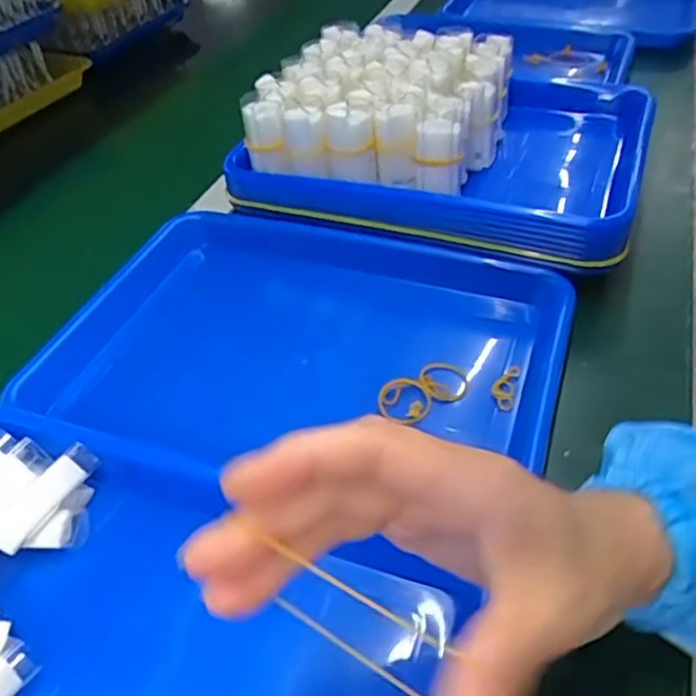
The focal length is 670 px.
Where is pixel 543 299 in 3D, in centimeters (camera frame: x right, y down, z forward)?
(14.1, -3.5, 48.4)

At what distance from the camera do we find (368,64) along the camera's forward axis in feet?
1.858

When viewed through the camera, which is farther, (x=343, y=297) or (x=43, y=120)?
(x=43, y=120)

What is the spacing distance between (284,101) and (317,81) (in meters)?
0.038

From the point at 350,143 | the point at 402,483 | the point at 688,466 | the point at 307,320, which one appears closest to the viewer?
the point at 402,483

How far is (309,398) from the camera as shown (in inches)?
24.46

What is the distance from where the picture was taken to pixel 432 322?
53.9 cm

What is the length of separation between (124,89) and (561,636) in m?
0.891

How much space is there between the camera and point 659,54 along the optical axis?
2.784 ft

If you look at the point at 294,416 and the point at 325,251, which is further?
the point at 294,416

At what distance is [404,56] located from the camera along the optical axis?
58.0cm

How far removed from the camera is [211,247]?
559 millimetres

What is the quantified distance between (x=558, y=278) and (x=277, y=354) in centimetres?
25.4

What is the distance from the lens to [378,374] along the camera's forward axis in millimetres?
589

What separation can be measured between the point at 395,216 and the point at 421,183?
36mm

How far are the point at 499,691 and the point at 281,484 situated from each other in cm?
8.7

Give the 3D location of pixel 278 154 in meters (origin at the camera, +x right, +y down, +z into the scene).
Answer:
(-0.055, -0.153, 0.532)

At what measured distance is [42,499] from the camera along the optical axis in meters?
0.360

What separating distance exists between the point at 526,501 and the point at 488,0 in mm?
1034

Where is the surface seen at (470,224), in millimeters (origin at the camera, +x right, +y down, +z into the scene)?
(90, -91, 495)

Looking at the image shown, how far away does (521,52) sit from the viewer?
2.746ft

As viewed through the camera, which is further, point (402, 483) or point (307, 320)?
point (307, 320)

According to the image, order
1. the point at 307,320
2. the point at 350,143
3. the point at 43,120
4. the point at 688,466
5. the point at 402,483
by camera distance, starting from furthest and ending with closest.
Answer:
the point at 43,120, the point at 307,320, the point at 350,143, the point at 688,466, the point at 402,483
